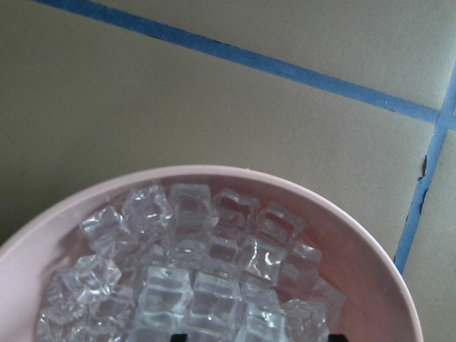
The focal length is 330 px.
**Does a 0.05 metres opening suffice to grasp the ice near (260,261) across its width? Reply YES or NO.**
YES

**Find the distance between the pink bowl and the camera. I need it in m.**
0.163 metres

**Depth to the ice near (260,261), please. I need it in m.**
0.175 metres

